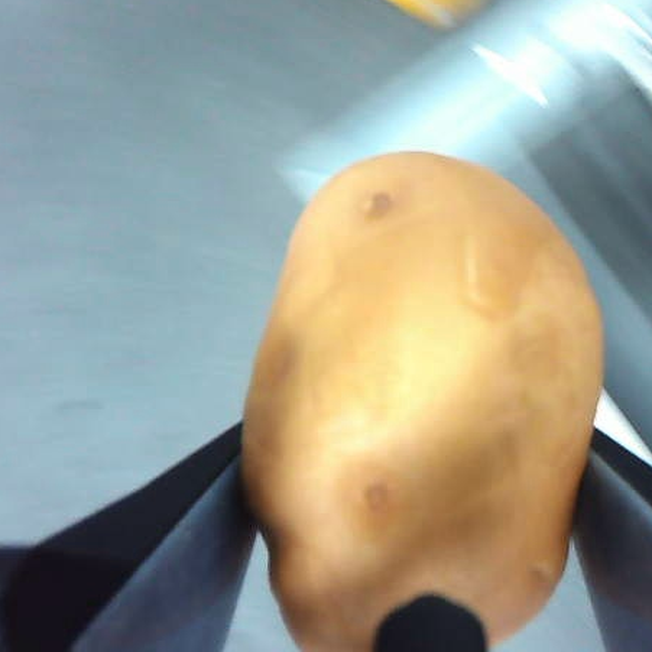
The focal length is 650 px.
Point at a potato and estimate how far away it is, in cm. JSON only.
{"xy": [421, 402], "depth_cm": 8.3}
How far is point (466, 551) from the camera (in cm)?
8.6
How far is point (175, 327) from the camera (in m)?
0.27
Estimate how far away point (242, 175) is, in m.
0.28
